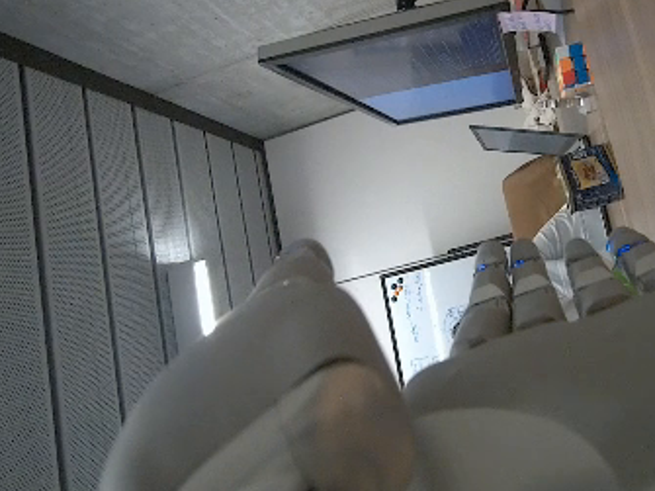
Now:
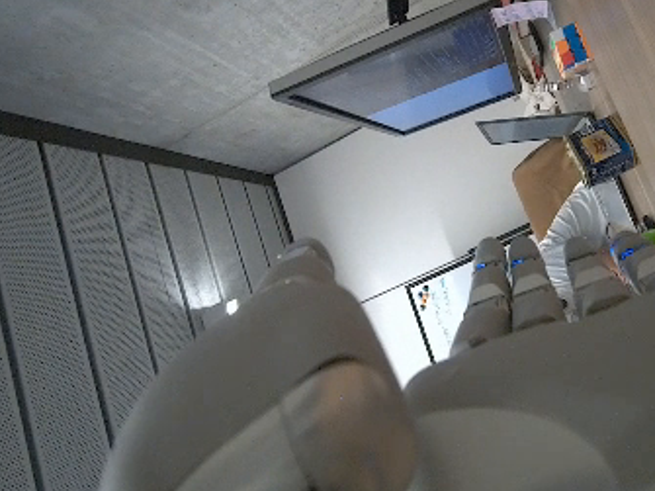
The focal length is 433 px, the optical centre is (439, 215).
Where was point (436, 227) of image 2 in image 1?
[421, 223]
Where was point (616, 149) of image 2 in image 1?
[605, 179]
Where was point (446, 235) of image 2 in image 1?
[429, 232]
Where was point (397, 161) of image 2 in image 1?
[389, 149]
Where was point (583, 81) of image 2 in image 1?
[583, 103]
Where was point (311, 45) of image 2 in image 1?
[319, 16]
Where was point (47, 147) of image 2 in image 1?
[29, 72]
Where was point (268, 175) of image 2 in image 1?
[259, 139]
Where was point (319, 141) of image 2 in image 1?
[314, 115]
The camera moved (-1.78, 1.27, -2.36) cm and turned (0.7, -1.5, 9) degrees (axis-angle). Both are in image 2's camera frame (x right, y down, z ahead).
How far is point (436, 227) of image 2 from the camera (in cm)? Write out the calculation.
Match in image 1: (421, 223)
Lens distortion: small
Corrected for the turn = (421, 223) rotated by (-0.7, 1.5, -9) degrees = (434, 230)
Parallax in y = 230 - 227 = 3 px, too small to triangulate
Depth by eye ≈ 241.7 cm
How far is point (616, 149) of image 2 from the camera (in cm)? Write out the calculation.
Match in image 1: (605, 179)
Lens distortion: small
Corrected for the turn = (605, 179) rotated by (-0.7, 1.5, -9) degrees = (610, 157)
Parallax in y = 157 - 149 = 8 px, too small to triangulate
Depth by eye ≈ 68.0 cm
